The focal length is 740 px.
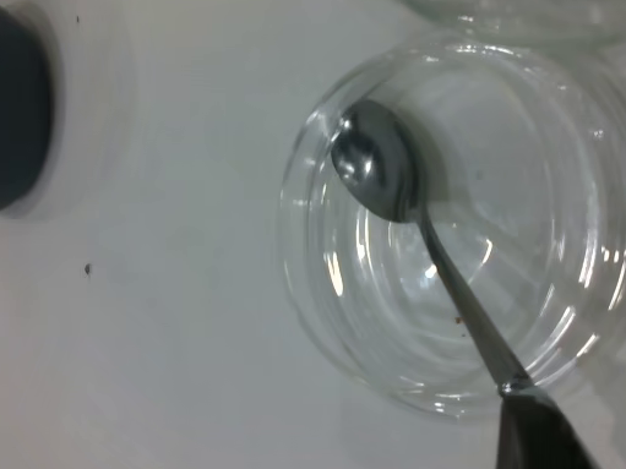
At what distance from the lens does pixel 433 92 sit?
18.0cm

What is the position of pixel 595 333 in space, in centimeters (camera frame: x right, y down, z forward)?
(5.8, 2.0, 15.4)

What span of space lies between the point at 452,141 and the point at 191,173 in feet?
0.327

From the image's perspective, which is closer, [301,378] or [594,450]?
[594,450]

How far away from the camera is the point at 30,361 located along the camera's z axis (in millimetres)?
320

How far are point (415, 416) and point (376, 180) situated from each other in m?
0.059

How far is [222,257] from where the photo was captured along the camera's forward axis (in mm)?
234

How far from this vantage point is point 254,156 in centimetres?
22.4

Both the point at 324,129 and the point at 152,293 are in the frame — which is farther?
the point at 152,293

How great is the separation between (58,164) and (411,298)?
17.8 centimetres

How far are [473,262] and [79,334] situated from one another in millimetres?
179

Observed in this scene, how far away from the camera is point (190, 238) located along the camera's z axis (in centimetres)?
24.5

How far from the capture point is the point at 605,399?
15.2 centimetres

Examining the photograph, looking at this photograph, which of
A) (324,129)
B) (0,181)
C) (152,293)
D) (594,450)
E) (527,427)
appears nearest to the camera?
(527,427)

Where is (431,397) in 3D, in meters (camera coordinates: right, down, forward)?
(0.029, 0.040, 0.181)

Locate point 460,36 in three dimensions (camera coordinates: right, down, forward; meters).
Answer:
(0.034, -0.046, 0.175)

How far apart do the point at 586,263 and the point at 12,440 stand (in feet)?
0.891

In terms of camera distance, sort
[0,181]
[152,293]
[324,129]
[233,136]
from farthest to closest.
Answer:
[0,181] → [152,293] → [233,136] → [324,129]

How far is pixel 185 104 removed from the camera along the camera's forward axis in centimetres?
24.6

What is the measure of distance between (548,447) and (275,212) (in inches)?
5.02

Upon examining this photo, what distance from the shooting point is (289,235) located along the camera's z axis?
21.4cm

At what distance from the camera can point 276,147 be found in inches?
8.56

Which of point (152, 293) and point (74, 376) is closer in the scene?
point (152, 293)
